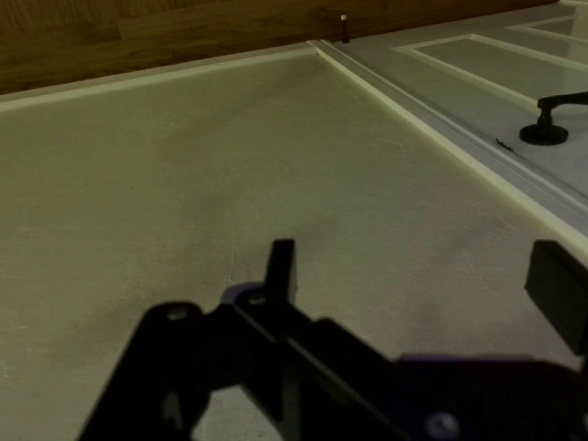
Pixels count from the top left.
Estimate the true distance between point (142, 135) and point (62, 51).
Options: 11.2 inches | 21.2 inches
21.2 inches
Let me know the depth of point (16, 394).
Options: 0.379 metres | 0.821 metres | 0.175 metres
0.379 metres
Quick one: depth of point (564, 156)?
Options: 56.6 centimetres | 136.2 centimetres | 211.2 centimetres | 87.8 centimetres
56.6 centimetres
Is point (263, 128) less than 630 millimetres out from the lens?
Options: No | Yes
No
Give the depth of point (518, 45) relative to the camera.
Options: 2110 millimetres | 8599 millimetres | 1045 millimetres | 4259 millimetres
1045 millimetres
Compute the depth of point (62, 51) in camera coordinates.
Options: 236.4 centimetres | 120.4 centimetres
120.4 centimetres
